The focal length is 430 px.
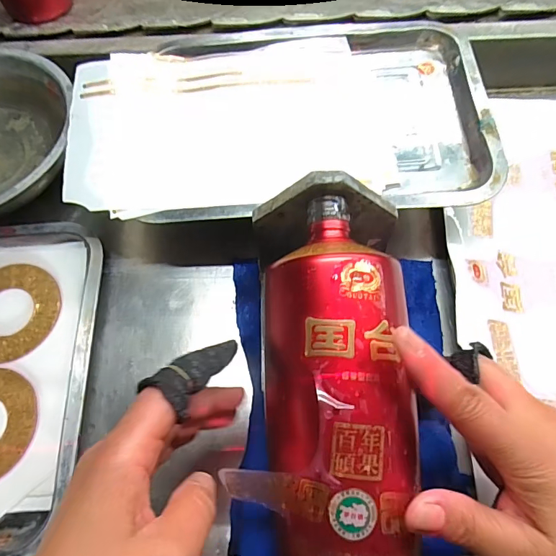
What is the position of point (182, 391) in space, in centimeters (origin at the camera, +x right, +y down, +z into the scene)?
(-4.6, 5.5, 20.8)

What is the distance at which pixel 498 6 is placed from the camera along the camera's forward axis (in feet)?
1.51

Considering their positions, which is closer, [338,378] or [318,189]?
[338,378]

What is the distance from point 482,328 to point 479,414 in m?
0.15

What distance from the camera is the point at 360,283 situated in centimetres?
21.6

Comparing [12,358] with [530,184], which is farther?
[530,184]

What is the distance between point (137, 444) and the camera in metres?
0.19

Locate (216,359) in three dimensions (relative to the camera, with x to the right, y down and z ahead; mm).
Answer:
(-33, 43, 228)

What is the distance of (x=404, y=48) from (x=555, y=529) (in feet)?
1.30

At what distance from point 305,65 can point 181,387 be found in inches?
13.06

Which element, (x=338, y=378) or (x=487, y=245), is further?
(x=487, y=245)

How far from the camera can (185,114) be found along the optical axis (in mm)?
390

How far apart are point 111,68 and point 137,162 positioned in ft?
0.35

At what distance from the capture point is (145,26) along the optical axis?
1.534 ft

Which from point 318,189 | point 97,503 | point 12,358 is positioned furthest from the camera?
point 12,358

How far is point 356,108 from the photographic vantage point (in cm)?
39.0

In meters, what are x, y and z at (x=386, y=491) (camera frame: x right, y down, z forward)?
(0.051, 0.100, 0.201)

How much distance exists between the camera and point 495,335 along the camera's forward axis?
329 millimetres

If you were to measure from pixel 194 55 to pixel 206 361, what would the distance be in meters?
0.33

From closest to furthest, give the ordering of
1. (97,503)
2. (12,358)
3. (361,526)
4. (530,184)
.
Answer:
(97,503) < (361,526) < (12,358) < (530,184)

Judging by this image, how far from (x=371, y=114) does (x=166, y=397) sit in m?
0.31

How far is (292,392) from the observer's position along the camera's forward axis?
0.721ft

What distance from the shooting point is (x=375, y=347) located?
0.689ft
